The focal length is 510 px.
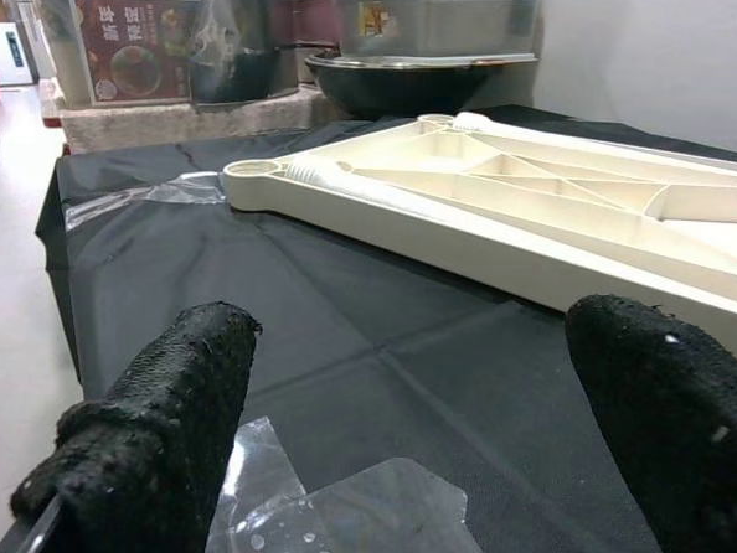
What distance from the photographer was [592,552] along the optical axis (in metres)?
0.183

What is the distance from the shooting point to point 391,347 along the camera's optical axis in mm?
293

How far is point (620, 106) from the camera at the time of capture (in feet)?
2.752

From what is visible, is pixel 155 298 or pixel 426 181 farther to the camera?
pixel 426 181

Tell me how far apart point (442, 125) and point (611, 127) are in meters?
0.351

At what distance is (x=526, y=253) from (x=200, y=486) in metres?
0.291

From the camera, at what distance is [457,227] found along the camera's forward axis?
1.180 ft

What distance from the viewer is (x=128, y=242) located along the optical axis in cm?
41.7

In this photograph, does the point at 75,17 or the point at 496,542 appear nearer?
the point at 496,542

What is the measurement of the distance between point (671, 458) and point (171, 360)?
0.235ft

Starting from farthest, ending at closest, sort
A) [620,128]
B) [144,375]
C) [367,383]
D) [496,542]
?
1. [620,128]
2. [367,383]
3. [496,542]
4. [144,375]

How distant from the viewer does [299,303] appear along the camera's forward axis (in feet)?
1.102

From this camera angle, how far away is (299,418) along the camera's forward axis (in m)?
0.242

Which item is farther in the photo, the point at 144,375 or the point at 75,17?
the point at 75,17

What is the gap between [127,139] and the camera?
0.974 m

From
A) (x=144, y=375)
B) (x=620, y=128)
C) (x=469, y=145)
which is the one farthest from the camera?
(x=620, y=128)

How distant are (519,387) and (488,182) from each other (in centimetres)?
24.7

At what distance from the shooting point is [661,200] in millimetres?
448

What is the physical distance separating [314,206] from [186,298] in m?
0.151

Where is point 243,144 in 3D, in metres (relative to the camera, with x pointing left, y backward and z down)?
(0.174, -0.708, -0.186)

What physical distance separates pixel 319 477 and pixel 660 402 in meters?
0.167

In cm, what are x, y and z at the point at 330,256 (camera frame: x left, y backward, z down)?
(3.0, -40.0, -1.7)

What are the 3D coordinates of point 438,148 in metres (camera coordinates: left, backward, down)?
(-0.087, -0.618, -0.158)
